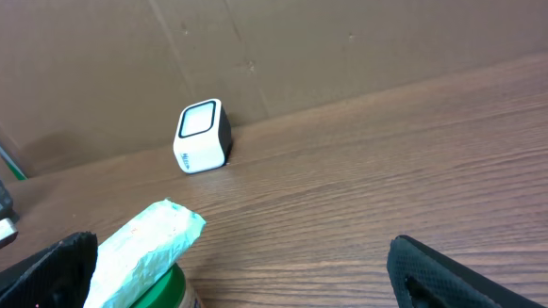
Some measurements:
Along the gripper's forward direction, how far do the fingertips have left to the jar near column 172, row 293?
9.0cm
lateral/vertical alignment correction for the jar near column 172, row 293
5.5cm to the left, 13.4cm down
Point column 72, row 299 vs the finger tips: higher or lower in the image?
lower
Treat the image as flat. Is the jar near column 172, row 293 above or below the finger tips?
below
